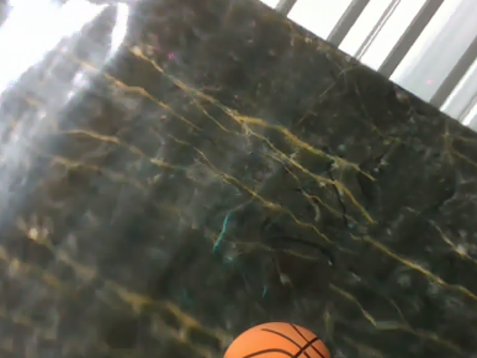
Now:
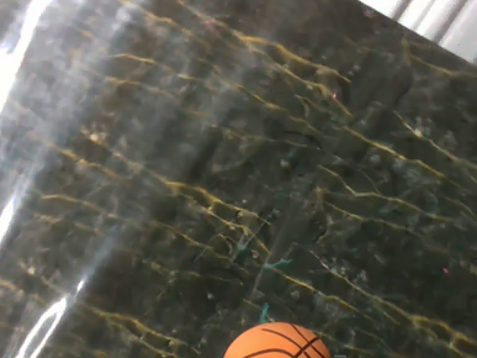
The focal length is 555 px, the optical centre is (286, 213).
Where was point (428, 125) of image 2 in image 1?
[472, 240]
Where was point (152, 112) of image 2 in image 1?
[114, 200]
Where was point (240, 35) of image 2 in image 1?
[236, 110]
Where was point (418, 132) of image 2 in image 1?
[459, 249]
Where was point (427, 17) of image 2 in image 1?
[476, 105]
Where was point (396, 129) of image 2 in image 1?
[430, 242]
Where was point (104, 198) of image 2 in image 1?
[41, 305]
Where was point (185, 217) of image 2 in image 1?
[146, 338]
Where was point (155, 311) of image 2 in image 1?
out of view
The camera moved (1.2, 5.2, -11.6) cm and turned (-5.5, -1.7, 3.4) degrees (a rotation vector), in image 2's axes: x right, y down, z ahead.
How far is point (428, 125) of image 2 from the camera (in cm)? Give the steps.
In image 1: (472, 240)
Lens distortion: small
Corrected for the turn = (472, 240) rotated by (5.5, 1.7, -3.4) degrees = (490, 175)
Shift in x = 490 − 428 = 62 px
Pixels from centre = 490 − 286 = 204 px
Depth = (focal length × move right − pixels from centre × move ahead) / shift = (555 × 1.2 − 204 × (-11.6)) / 62 = (666 − (-2366.4)) / 62 = 3032.4 / 62 = 48.9 cm
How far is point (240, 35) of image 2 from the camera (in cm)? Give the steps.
In image 1: (236, 110)
Lens distortion: small
Corrected for the turn = (236, 110) rotated by (5.5, 1.7, -3.4) degrees = (244, 57)
Shift in y = 57 − 35 = 22 px
Pixels from centre = 57 − 213 = -156 px
Depth = (focal length × move down − pixels from centre × move ahead) / shift = (555 × 5.2 − (-156) × (-11.6)) / 22 = (2886 − 1809.6) / 22 = 1076.4 / 22 = 48.9 cm
